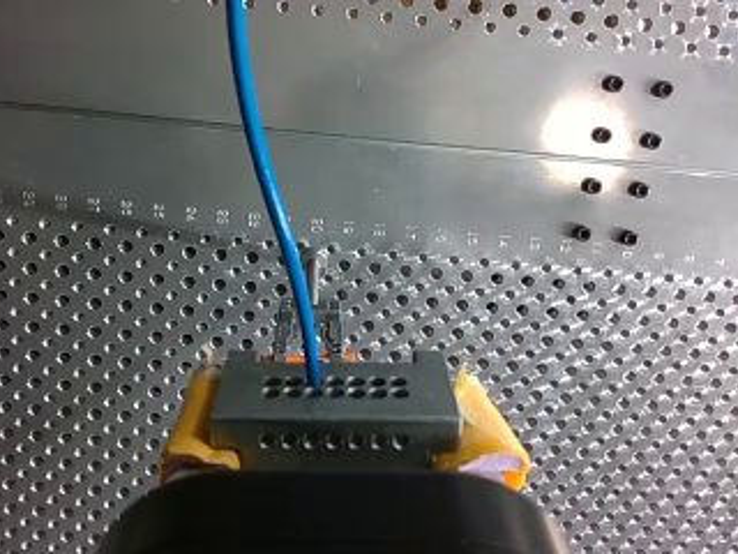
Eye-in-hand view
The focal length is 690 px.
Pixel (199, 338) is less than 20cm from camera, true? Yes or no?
no

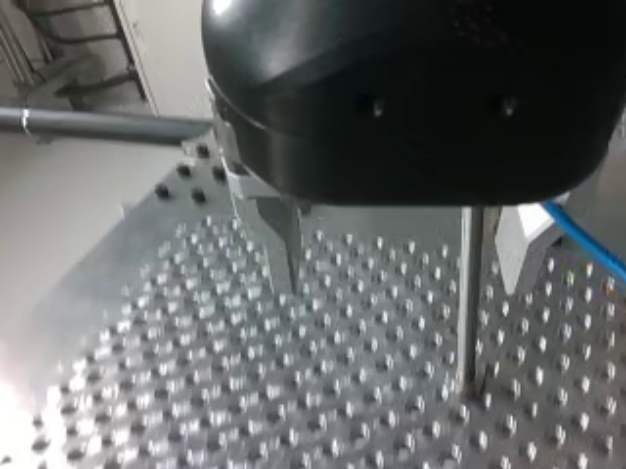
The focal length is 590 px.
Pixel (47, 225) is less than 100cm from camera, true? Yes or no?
no

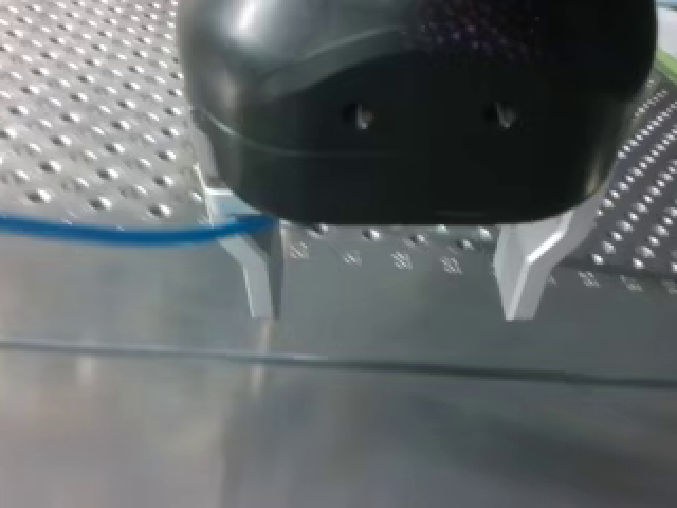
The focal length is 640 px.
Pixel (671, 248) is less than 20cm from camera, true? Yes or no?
no

